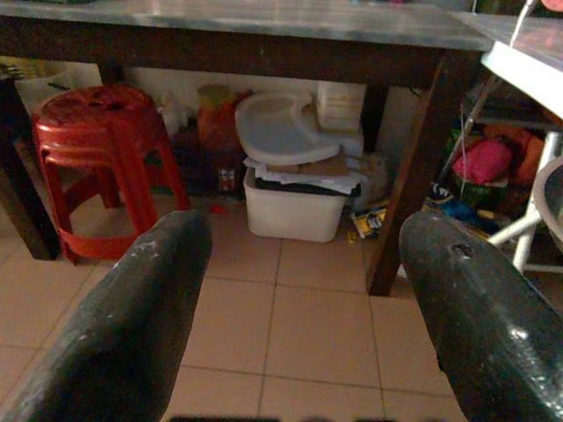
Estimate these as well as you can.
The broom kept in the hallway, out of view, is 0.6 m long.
The dark wooden table at [264, 34] and the white bin at [294, 206]: which is further from the camera? -> The white bin lies farther out.
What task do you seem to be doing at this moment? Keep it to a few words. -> Unclear; gripper open and empty, facing under a table
Is the camera closer to point [409, 149] than to point [240, 155]? True or false? -> true
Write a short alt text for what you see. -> Cluttered storage beneath a table on a tiled floor
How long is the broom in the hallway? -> The broom in the hallway is 0.6 m long.
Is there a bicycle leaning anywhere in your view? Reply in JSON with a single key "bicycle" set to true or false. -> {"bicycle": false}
